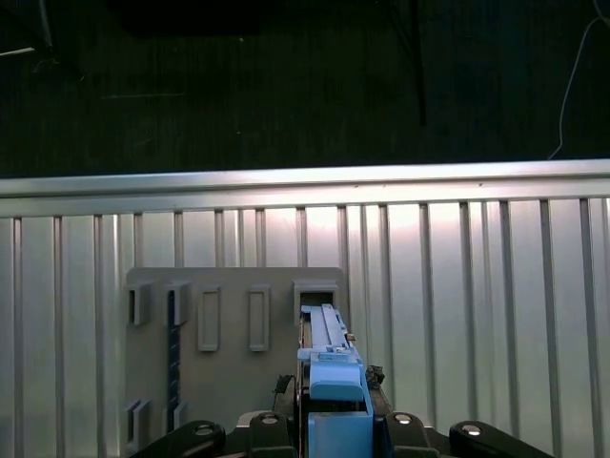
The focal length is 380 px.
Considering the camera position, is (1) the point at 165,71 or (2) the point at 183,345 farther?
(1) the point at 165,71

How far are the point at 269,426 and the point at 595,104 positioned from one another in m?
1.535

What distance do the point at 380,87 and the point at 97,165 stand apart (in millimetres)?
924

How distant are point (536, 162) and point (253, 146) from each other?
0.922m

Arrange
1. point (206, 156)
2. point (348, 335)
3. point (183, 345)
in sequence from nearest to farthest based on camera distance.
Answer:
1. point (348, 335)
2. point (183, 345)
3. point (206, 156)

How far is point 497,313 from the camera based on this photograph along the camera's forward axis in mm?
364

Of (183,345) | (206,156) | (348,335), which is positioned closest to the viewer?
(348,335)

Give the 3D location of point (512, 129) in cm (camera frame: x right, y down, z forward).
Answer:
(66.6, -33.5, 119.6)

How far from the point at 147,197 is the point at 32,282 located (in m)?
0.139

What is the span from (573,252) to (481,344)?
12.8 centimetres

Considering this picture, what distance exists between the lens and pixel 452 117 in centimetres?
118.9

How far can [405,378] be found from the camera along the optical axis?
1.188 feet

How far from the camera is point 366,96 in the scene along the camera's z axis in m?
1.184

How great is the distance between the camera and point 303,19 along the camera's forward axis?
3.911 feet

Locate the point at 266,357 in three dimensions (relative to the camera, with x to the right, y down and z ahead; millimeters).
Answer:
(-35, 114, 351)

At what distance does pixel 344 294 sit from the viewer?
1.174 feet

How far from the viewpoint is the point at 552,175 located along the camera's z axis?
36.6cm

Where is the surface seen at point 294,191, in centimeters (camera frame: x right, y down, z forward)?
(-0.9, -4.1, 36.6)

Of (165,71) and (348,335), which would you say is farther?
(165,71)

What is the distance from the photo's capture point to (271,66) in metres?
1.187

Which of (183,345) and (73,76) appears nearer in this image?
(183,345)

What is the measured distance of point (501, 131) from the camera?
3.917 feet

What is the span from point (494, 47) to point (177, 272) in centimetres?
128.9
